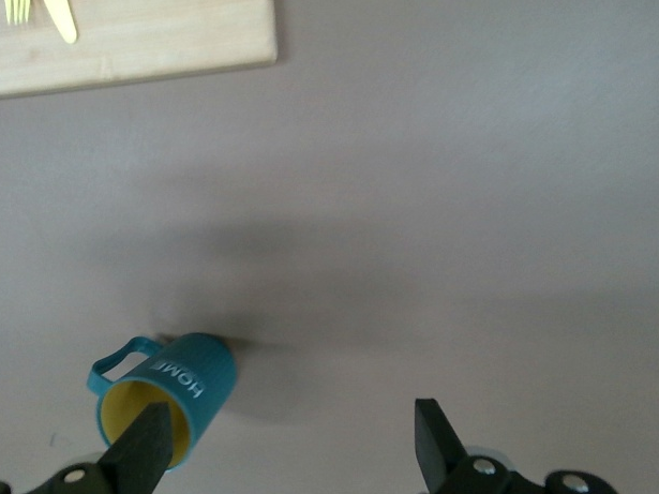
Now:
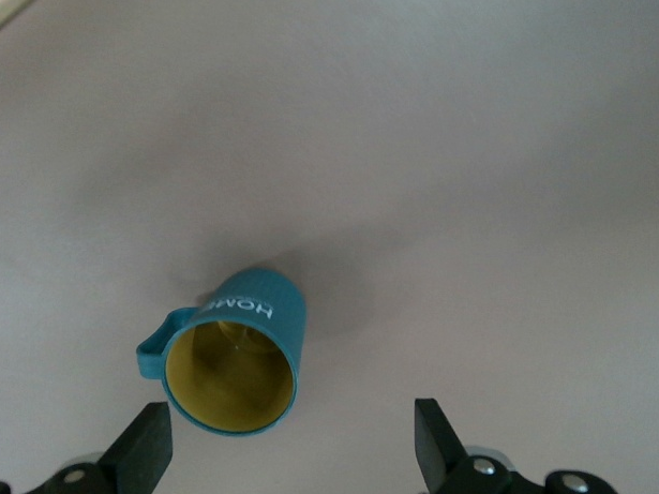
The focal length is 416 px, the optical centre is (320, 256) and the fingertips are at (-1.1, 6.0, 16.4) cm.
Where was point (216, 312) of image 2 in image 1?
[157, 376]
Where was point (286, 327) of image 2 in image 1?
[203, 410]
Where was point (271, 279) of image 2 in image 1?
[219, 355]
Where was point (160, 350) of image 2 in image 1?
[109, 371]
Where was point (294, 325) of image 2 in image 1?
[210, 409]
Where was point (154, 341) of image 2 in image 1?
[111, 359]
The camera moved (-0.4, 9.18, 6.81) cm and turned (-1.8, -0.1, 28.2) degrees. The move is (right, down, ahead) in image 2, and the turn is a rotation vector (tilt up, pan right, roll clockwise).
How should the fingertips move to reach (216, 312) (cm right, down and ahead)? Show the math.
In image 1: (157, 376)
Lens distortion: small
Corrected for the turn = (157, 376) rotated by (1.8, 0.1, -28.2) degrees = (232, 424)
Parallax in y = 424 - 312 = 112 px
Pixels from centre = 424 - 256 = 168 px
Depth = (focal length * move down - pixels from centre * move ahead) / parallax = (416 * 9.18 - 168 * 6.81) / 112 = (3818.88 - 1144.08) / 112 = 2674.8 / 112 = 23.9 cm
Right of the camera = (x - centre x) * depth / focal length = (216 - 320) * 23.9 / 416 = -6.0 cm
Down from the camera = (y - centre y) * depth / focal length = (312 - 256) * 23.9 / 416 = 3.2 cm
From the fingertips = (right, down, depth) - fingertips = (-6.0, 3.2, 23.9) - (-1.1, 6.0, 16.4) = (-4.9, -2.8, 7.5) cm
Between the fingers? no
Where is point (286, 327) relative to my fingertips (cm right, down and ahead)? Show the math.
In image 1: (203, 410)
Lens distortion: small
Corrected for the turn = (203, 410) rotated by (1.8, 0.1, -28.2) degrees = (288, 432)
Parallax in y = 432 - 327 = 105 px
Pixels from centre = 432 - 256 = 176 px
Depth = (focal length * move down - pixels from centre * move ahead) / parallax = (416 * 9.18 - 176 * 6.81) / 105 = (3818.88 - 1198.56) / 105 = 2620.32 / 105 = 25.0 cm
Right of the camera = (x - centre x) * depth / focal length = (286 - 320) * 25.0 / 416 = -2.0 cm
Down from the camera = (y - centre y) * depth / focal length = (327 - 256) * 25.0 / 416 = 4.3 cm
From the fingertips = (right, down, depth) - fingertips = (-2.0, 4.3, 25.0) - (-1.1, 6.0, 16.4) = (-0.9, -1.7, 8.6) cm
Between the fingers? no
